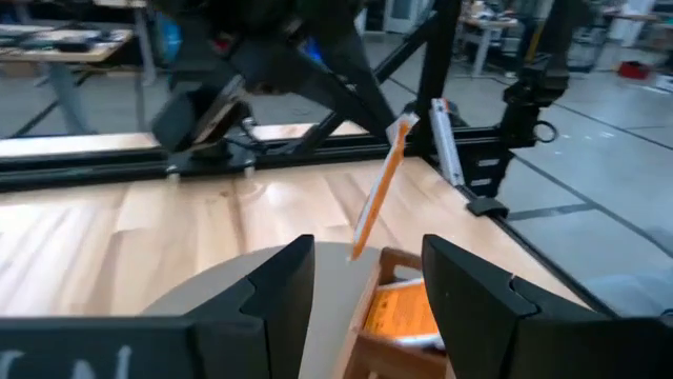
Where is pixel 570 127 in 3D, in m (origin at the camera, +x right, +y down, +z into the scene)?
(2.393, -0.668, 3.487)

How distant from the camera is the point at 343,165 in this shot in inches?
22.74

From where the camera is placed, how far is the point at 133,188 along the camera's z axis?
1.543ft

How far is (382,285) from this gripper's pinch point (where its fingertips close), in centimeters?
20.9

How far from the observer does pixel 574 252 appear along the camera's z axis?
1.757 m

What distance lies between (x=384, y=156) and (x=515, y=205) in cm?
182.7

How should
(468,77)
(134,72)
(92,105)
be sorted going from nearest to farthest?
(92,105) < (134,72) < (468,77)

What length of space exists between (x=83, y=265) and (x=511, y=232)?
506 mm

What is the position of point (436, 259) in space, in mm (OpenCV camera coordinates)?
(26, 18, 91)

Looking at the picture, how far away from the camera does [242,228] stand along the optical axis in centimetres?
41.7

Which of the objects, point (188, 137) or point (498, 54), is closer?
point (188, 137)

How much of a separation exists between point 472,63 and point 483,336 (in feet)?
17.102

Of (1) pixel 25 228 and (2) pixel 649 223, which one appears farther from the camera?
(2) pixel 649 223

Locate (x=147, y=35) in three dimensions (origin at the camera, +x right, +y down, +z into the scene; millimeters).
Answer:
(-1765, -1447, 3103)

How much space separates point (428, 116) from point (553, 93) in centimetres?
25.9

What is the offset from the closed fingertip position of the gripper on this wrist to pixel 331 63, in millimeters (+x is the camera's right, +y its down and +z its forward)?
(-14, -81, 54)

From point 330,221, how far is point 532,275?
24.5cm

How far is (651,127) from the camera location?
144.60 inches

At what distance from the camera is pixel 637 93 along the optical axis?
16.424 ft

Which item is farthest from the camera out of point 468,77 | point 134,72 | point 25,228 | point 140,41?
point 468,77

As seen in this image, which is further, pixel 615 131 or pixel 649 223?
pixel 615 131

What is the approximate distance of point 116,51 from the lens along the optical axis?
1.596m

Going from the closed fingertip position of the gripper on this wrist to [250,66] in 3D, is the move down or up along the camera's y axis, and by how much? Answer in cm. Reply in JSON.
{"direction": "up", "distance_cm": 7.9}

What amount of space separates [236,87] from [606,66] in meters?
6.338

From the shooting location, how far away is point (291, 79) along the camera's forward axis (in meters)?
0.165

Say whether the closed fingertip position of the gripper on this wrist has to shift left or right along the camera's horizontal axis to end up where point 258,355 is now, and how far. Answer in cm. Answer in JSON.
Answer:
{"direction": "left", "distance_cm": 2.3}

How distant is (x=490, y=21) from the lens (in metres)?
4.213
